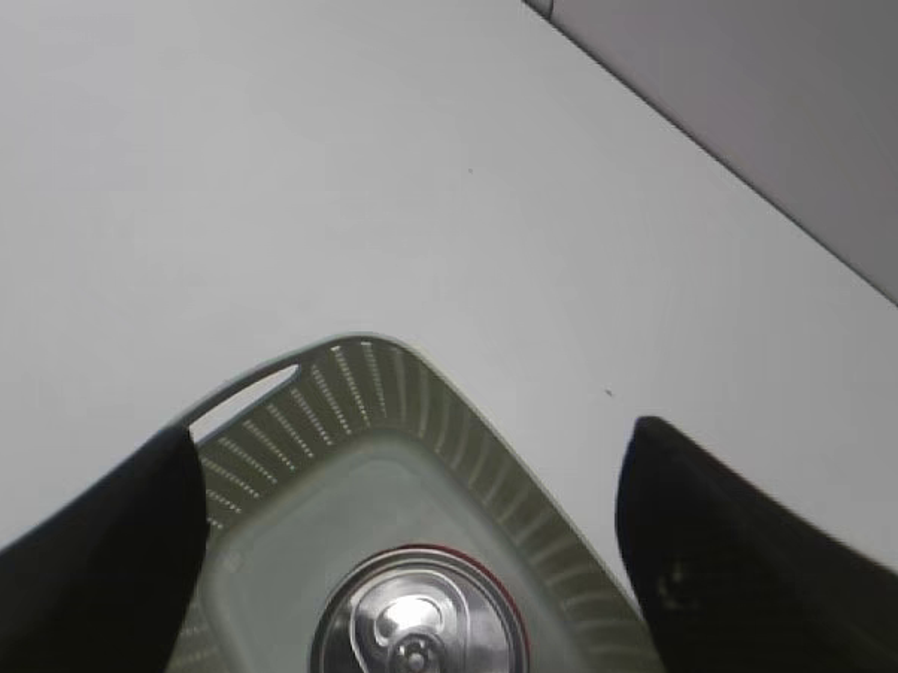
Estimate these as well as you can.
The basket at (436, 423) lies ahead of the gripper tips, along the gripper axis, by 7 in.
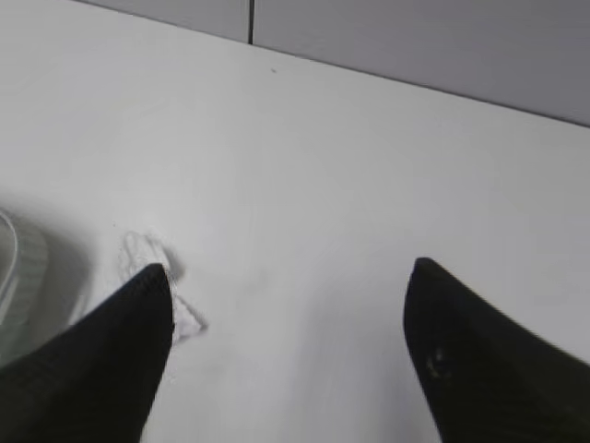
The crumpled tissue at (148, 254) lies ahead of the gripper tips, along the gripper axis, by 9 in.
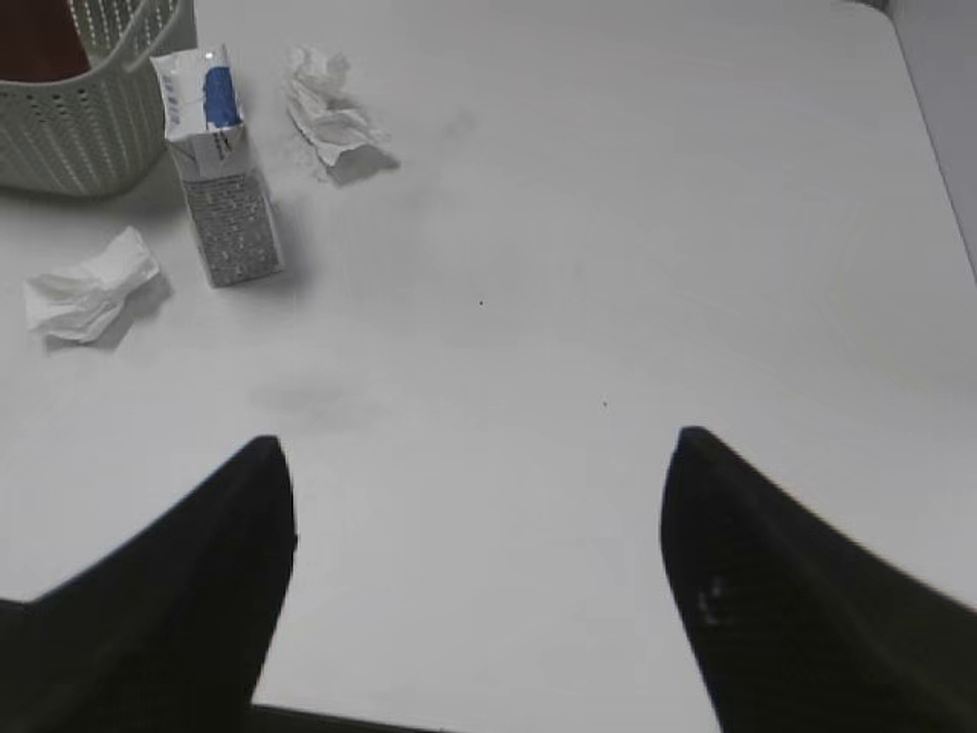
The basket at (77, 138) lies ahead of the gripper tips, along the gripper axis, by 12 in.
